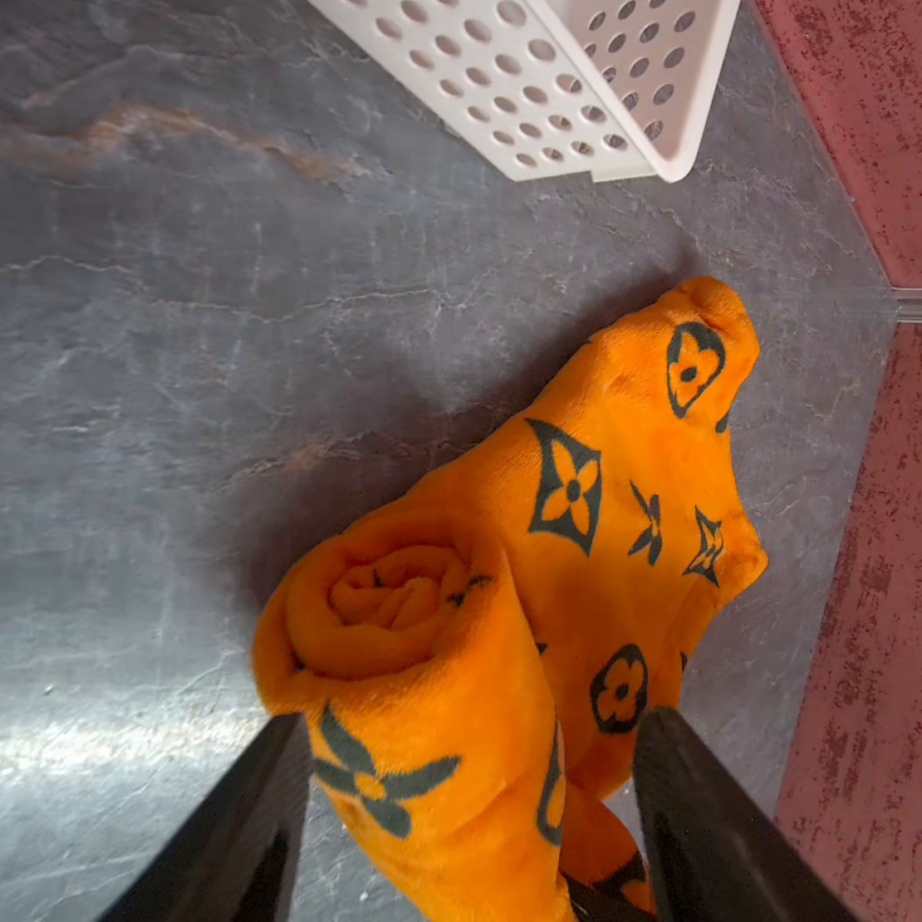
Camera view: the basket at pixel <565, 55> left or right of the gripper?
Right.
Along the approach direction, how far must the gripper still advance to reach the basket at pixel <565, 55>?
Roughly 0.14m.
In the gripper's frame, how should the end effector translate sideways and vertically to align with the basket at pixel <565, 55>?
0.03m right, 0.10m up.
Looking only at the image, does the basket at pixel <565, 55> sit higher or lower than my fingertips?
Higher.
